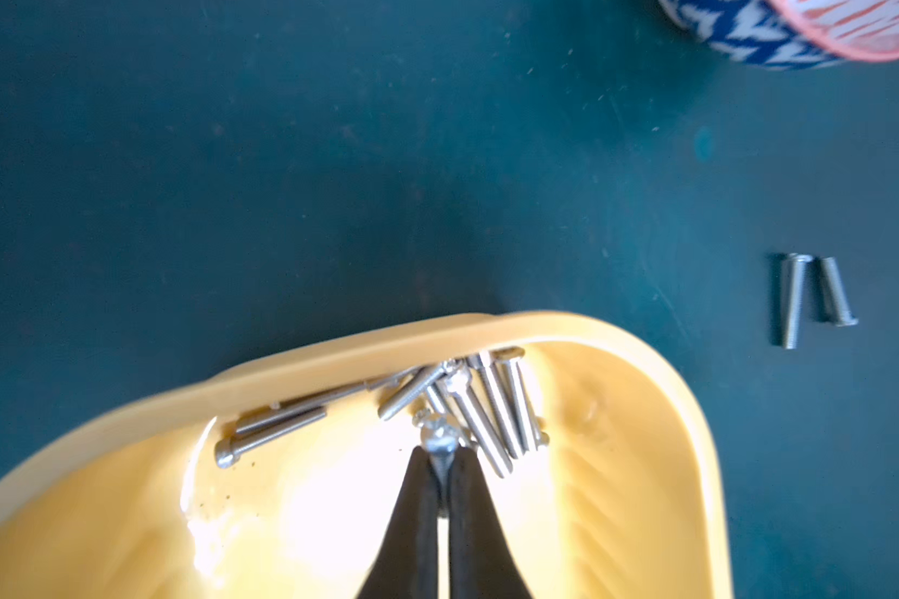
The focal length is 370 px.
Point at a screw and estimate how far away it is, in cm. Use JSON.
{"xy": [843, 317], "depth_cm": 17.2}
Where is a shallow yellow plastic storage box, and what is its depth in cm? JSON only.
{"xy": [120, 516], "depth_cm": 9.7}
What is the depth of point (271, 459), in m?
0.12
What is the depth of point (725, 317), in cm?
16.2
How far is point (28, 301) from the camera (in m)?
0.11
